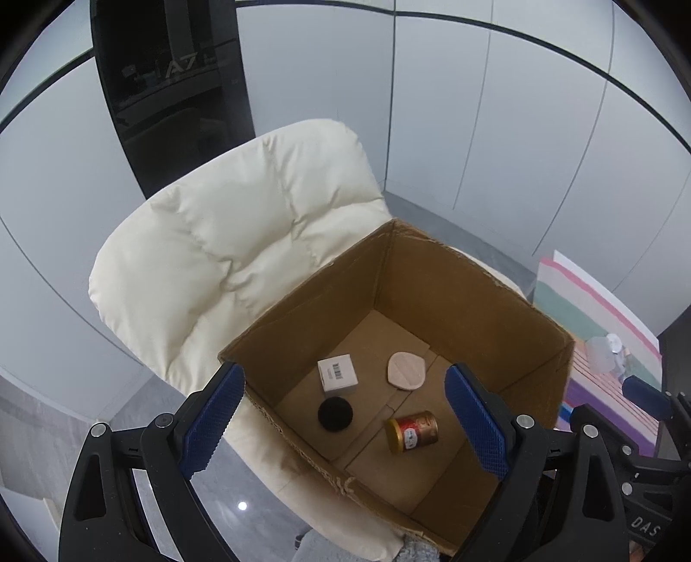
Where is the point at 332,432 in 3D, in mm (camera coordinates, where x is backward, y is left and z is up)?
(-367, 17, -213)

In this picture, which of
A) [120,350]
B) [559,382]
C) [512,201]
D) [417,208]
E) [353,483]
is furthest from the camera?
[417,208]

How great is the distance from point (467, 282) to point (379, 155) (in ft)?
3.80

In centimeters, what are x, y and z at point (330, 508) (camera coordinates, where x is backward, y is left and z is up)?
(-22.5, 1.4, -24.1)

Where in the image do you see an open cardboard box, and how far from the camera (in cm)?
(488, 302), 30.9 cm

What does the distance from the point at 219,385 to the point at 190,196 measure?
0.32 m

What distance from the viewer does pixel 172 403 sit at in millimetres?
775

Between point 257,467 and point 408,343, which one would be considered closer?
point 257,467

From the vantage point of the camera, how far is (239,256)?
380mm

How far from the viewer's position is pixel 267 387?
332 millimetres

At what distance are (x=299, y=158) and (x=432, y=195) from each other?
107.2 cm

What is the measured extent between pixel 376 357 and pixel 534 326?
0.27m

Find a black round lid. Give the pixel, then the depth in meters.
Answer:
(335, 413), 0.378 meters

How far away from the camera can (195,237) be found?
1.052 feet

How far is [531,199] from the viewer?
884 mm

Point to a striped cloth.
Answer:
(581, 304)

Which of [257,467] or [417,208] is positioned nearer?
[257,467]

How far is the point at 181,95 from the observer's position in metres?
0.43

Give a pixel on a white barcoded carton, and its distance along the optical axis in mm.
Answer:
[337, 373], 382 mm

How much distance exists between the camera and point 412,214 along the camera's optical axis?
133.9 cm

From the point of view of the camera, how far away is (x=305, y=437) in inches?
14.22

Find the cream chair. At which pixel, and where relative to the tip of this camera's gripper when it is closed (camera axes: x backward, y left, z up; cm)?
(233, 242), offset (-23.1, 16.1, 10.9)
